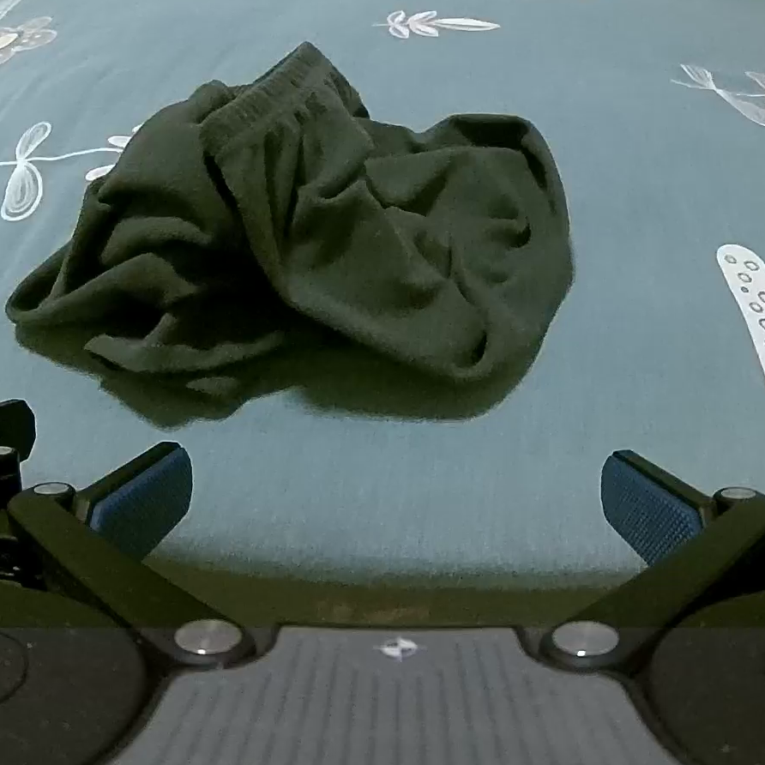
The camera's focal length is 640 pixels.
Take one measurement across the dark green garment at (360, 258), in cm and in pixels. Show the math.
Physical size ≈ 22.2 cm
Opposite edges: (112, 170), (547, 325)
Size in pixels = √((547 − 112)² + (325 − 170)²) = 462 px
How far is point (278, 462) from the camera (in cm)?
27.0
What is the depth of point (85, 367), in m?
0.30
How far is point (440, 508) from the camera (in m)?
0.26
